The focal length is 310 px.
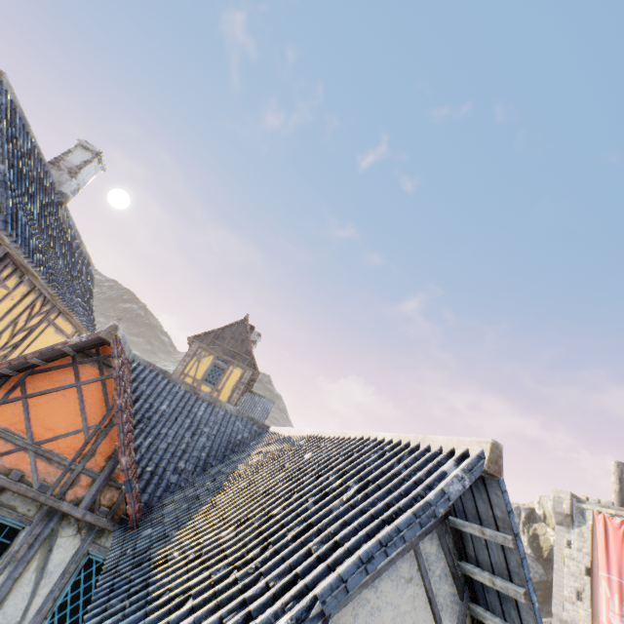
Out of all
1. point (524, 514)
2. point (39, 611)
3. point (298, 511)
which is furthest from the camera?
point (524, 514)

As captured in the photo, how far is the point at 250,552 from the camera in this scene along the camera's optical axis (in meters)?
3.15

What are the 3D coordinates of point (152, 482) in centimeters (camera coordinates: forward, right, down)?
(671, -343, 366)

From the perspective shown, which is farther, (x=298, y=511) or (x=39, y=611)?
(x=39, y=611)

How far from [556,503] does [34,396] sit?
39401 mm

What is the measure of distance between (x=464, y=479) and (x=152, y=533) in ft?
15.3

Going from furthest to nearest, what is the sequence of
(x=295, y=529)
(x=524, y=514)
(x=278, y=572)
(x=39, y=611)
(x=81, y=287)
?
(x=524, y=514), (x=81, y=287), (x=39, y=611), (x=295, y=529), (x=278, y=572)

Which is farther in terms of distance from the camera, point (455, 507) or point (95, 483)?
point (95, 483)

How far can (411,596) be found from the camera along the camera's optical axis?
10.6 feet

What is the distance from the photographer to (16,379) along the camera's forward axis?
579cm

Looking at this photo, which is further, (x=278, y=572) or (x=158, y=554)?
(x=158, y=554)

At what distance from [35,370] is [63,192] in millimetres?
7614

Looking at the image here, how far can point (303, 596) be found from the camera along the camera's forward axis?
2.25 meters

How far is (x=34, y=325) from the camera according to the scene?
991 centimetres

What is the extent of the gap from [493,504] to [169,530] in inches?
173

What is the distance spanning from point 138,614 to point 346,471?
2.41 metres

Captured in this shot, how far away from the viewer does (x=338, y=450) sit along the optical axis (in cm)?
486

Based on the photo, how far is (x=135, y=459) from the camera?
6609 mm

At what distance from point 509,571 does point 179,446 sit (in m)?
7.04

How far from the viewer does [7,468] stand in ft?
17.7

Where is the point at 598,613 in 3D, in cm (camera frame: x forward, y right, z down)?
(2319, 2127, 2243)

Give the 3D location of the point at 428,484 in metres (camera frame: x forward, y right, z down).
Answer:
(2.97, 1.11, 1.64)

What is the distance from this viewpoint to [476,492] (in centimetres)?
329
